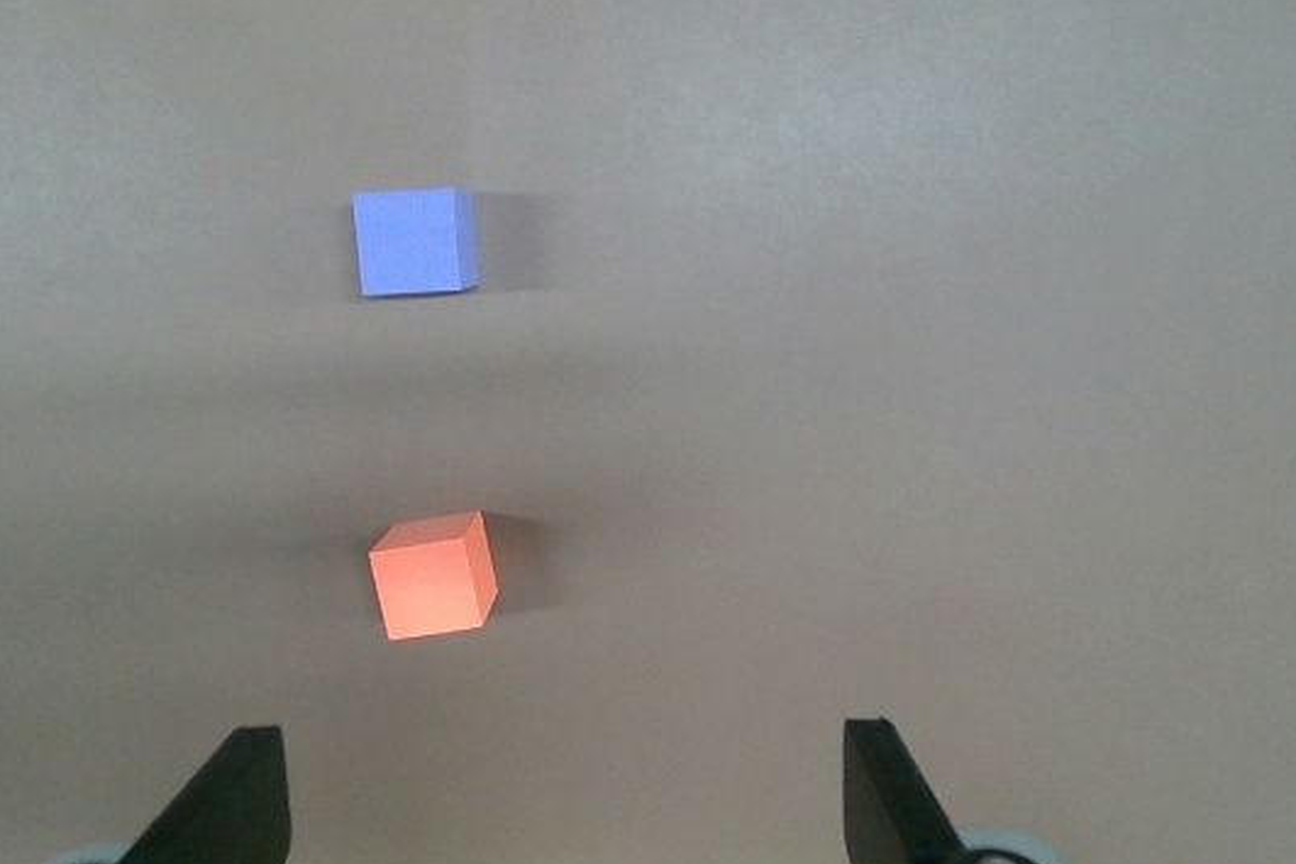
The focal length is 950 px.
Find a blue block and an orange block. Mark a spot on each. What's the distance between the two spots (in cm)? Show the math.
Blue block: at (413, 233), depth ≈ 55.5 cm
Orange block: at (435, 579), depth ≈ 59.4 cm
Gap across the image ≈ 21.1 cm
Depth gap = 59.4 − 55.5 = 3.9 cm
Total distance = √(gap across the image² + depth gap²) = √(21.1² + 3.9²) = 21.5 cm
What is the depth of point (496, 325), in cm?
62.3
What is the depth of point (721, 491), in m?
0.639
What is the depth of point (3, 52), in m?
0.600
